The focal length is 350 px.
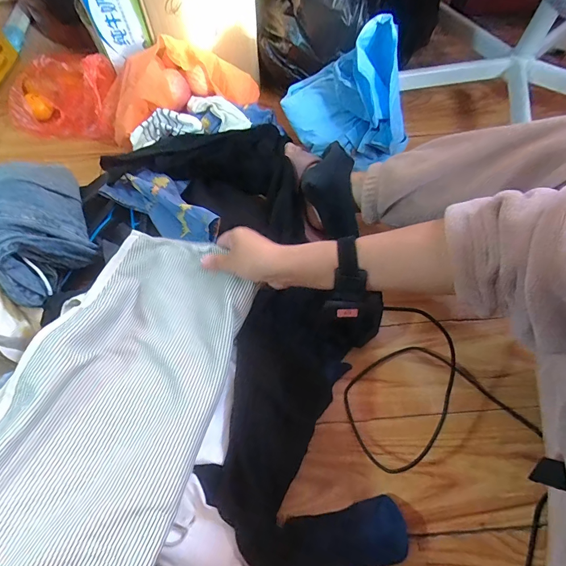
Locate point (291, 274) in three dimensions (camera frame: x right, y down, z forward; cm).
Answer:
(0.9, -1.0, 39.9)

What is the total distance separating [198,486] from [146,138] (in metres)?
0.594

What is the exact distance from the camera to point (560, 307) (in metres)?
0.269

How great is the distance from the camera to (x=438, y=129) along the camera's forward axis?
0.837 m

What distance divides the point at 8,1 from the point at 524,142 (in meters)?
1.439

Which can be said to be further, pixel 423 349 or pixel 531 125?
pixel 423 349

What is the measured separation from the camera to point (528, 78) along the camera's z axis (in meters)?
0.774

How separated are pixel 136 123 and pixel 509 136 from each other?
0.604 meters

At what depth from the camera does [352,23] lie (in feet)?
2.257

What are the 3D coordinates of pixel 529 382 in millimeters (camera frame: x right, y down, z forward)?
(393, 158, 568)

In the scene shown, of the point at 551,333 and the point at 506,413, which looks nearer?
the point at 551,333

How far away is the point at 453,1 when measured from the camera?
35.31 inches

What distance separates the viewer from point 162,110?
2.172ft

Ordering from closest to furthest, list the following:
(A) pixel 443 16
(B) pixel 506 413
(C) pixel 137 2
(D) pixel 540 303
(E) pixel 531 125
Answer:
(D) pixel 540 303
(E) pixel 531 125
(B) pixel 506 413
(C) pixel 137 2
(A) pixel 443 16

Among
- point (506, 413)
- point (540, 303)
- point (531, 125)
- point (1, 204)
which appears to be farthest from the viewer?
point (506, 413)

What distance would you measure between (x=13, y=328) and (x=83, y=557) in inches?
13.50

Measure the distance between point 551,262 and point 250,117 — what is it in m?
0.617

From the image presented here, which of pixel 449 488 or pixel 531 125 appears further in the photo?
pixel 449 488

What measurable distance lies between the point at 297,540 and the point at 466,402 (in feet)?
1.063

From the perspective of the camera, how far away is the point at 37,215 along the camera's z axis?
1.690ft

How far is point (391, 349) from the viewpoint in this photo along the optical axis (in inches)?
23.43

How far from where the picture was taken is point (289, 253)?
0.396 m

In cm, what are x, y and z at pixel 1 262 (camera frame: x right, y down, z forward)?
(-36.6, -2.6, 45.1)
